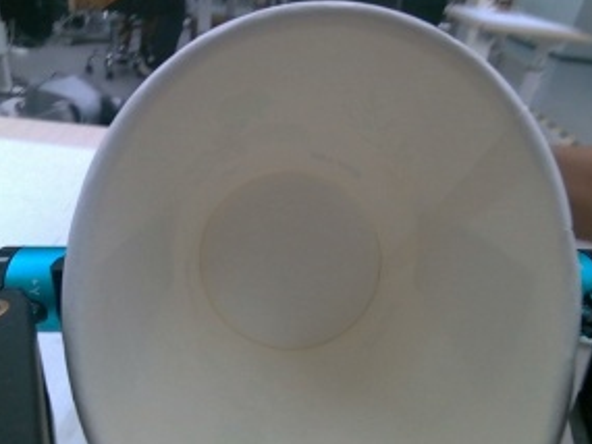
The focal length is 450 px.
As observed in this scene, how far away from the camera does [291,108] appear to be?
9.3cm

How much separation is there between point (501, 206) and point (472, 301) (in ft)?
0.06

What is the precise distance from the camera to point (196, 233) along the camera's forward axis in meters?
0.10

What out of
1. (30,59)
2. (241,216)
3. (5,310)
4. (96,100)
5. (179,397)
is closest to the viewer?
(5,310)

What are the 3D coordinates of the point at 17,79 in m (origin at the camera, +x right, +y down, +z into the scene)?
(-1.595, -0.817, 2.411)

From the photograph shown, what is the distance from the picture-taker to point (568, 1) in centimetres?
412.7

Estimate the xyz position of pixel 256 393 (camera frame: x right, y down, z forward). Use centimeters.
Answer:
(-0.9, 3.8, 10.1)

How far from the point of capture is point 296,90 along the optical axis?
90 millimetres

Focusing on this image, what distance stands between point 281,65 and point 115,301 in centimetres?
5.4

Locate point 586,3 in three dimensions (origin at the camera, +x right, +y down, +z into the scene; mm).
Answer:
(2467, -1876, 4079)

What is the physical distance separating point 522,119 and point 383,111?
2.4 cm

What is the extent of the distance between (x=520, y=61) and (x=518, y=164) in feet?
13.45

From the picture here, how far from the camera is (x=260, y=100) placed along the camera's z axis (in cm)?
9.0

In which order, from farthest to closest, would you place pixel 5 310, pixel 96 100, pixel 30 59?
pixel 30 59, pixel 96 100, pixel 5 310

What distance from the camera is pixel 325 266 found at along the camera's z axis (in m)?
0.12

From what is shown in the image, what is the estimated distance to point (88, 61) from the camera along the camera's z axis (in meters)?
2.99

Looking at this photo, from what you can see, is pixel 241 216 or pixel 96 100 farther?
pixel 96 100

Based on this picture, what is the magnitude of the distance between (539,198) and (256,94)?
2.12 inches

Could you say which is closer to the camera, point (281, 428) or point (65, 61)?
point (281, 428)

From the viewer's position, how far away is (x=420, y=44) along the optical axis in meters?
0.08

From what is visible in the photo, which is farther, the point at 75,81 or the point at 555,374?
the point at 75,81

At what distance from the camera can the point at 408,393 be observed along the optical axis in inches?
3.79
